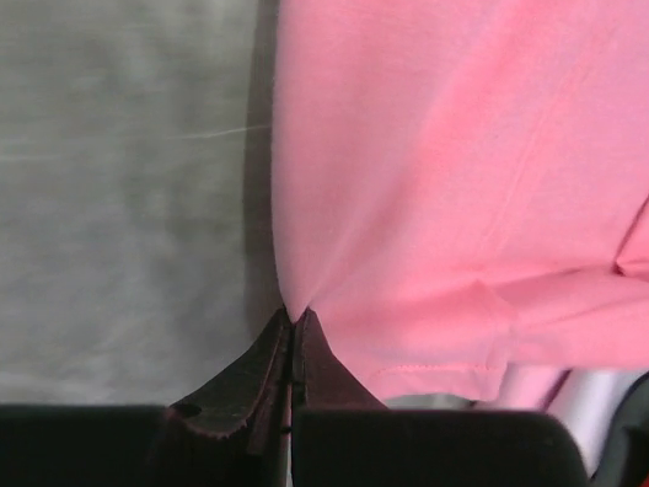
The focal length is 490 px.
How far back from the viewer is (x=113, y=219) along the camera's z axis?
0.138m

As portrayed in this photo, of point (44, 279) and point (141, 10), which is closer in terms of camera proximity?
point (141, 10)

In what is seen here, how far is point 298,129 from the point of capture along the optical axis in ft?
0.447

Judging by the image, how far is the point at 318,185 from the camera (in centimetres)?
14.6

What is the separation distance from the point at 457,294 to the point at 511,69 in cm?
7.8

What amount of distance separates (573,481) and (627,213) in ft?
0.606

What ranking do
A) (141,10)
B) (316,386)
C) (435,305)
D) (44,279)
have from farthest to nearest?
(435,305), (44,279), (141,10), (316,386)

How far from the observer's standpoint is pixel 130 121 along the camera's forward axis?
0.124 meters

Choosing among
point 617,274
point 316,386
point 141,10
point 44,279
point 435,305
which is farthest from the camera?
point 617,274

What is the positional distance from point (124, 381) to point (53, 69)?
10.9 centimetres

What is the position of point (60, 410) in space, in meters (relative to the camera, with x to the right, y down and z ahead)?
(-0.019, 0.012, 0.033)

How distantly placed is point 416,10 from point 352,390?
3.89 inches

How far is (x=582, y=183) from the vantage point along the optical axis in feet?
0.569

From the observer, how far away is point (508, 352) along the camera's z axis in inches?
7.43

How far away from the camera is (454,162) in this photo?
0.154 m

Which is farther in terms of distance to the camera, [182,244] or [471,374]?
[471,374]

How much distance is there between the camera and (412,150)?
0.147 m

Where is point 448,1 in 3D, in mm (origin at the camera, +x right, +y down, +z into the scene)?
(32, -63, 129)

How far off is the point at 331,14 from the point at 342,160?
3.9cm

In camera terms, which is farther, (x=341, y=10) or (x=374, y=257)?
(x=374, y=257)

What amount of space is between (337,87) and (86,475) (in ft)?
0.393

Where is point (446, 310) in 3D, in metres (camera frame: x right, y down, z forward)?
(0.044, 0.024, 0.176)

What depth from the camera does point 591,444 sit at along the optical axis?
214 mm
